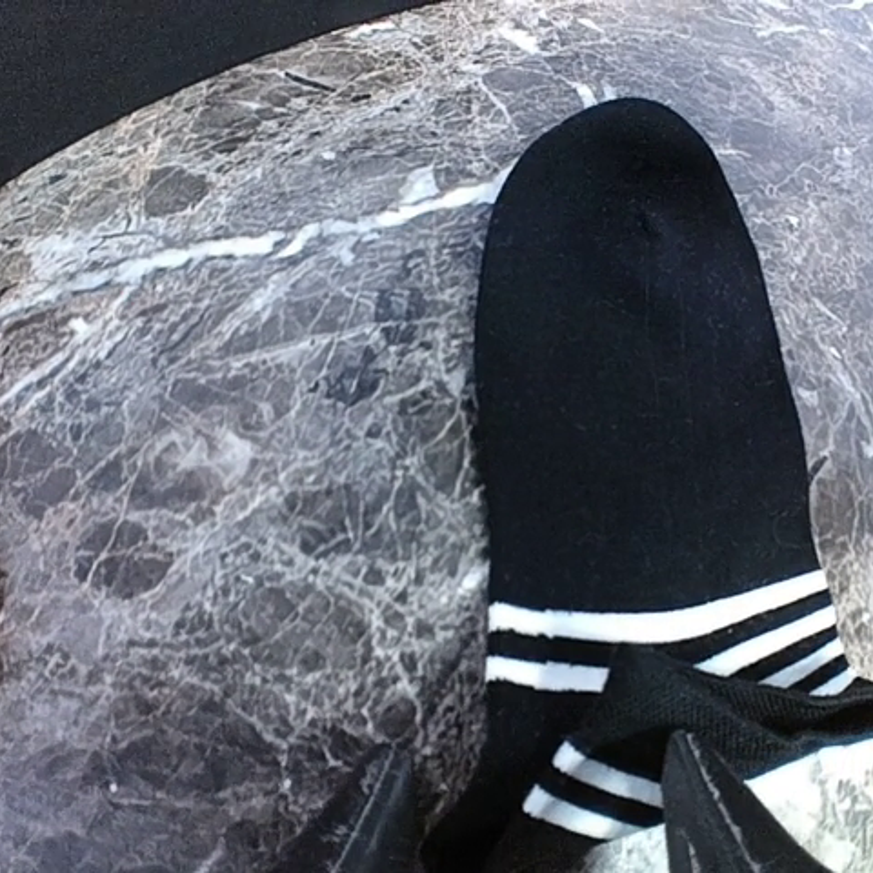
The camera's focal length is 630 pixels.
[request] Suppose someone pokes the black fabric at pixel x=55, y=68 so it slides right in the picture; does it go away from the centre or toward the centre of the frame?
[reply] toward the centre
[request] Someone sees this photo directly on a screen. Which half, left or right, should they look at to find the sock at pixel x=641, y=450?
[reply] right
